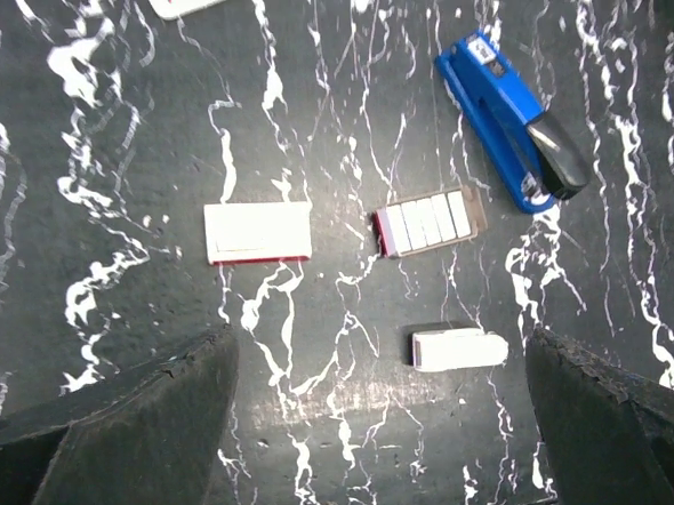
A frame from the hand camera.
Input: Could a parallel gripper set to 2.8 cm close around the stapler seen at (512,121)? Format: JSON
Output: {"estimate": false}
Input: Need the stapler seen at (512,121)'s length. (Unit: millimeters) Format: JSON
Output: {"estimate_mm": 140}
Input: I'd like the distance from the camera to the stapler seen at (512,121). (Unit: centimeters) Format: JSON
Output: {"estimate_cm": 36.9}
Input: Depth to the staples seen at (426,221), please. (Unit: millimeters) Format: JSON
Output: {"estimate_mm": 383}
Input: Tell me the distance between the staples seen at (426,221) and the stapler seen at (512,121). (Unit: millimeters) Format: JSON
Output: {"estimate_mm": 97}
